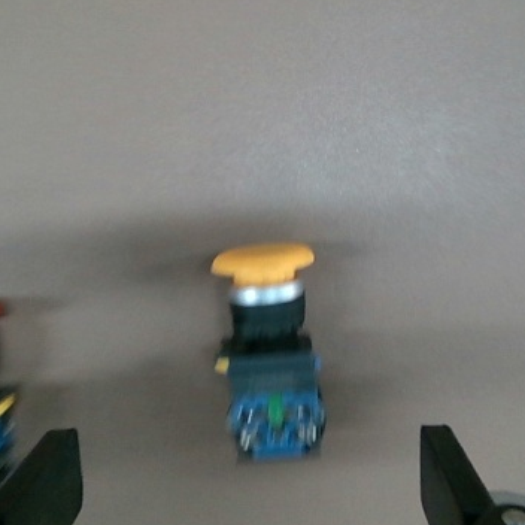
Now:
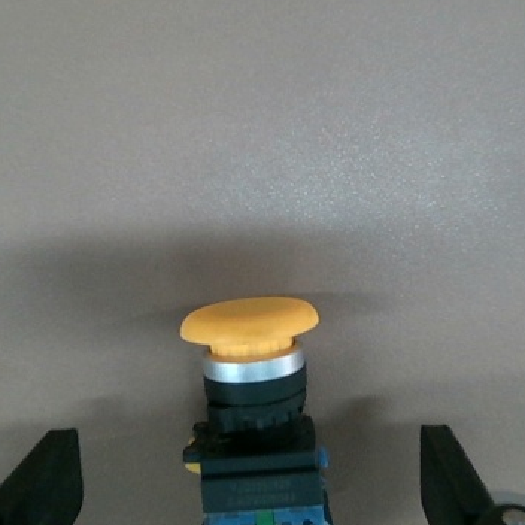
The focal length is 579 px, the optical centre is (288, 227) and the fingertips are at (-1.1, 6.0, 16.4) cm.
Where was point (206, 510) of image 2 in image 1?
[232, 394]
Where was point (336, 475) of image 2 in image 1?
[329, 381]
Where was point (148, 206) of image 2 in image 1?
[183, 177]
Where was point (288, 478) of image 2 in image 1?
[291, 370]
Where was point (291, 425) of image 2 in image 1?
[294, 335]
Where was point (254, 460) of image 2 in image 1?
[266, 357]
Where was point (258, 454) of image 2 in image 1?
[270, 352]
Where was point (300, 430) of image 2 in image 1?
[300, 338]
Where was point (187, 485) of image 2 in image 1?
[216, 385]
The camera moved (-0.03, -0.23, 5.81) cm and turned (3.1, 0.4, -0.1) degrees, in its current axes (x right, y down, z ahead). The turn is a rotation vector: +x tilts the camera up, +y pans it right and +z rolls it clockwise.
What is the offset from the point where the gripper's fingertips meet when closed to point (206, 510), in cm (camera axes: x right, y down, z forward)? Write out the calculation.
Same point in image 1: (232, 394)
Lens distortion: small
Without the rotation = (232, 394) rotated by (-3.1, -0.4, 0.1) degrees = (227, 429)
Parallax in y = 429 - 510 = -81 px
Pixels from centre = 429 - 227 = 202 px
Depth = (focal length * move down - pixels from centre * move ahead) / parallax = (579 * (-0.23) - 202 * 5.81) / (-81) = (-133.17 - 1173.62) / (-81) = -1306.79 / (-81) = 16.1 cm
Right of the camera = (x - centre x) * depth / focal length = (206 - 288) * 16.1 / 579 = -2.3 cm
Down from the camera = (y - centre y) * depth / focal length = (510 - 227) * 16.1 / 579 = 7.9 cm
From the fingertips = (right, down, depth) - fingertips = (-2.3, 7.9, 16.1) - (-1.1, 6.0, 16.4) = (-1.2, 1.9, -0.3) cm
Between the fingers? no
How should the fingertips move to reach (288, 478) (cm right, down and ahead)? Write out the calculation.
Same point in image 1: (291, 370)
Lens distortion: small
Without the rotation = (291, 370) rotated by (-3.1, -0.4, 0.1) degrees = (287, 404)
Parallax in y = 404 - 478 = -74 px
Pixels from centre = 404 - 227 = 177 px
Depth = (focal length * move down - pixels from centre * move ahead) / parallax = (579 * (-0.23) - 177 * 5.81) / (-74) = (-133.17 - 1028.37) / (-74) = -1161.54 / (-74) = 15.7 cm
Right of the camera = (x - centre x) * depth / focal length = (288 - 288) * 15.7 / 579 = 0.0 cm
Down from the camera = (y - centre y) * depth / focal length = (478 - 227) * 15.7 / 579 = 6.8 cm
From the fingertips = (right, down, depth) - fingertips = (0.0, 6.8, 15.7) - (-1.1, 6.0, 16.4) = (1.1, 0.8, -0.7) cm
Between the fingers? yes
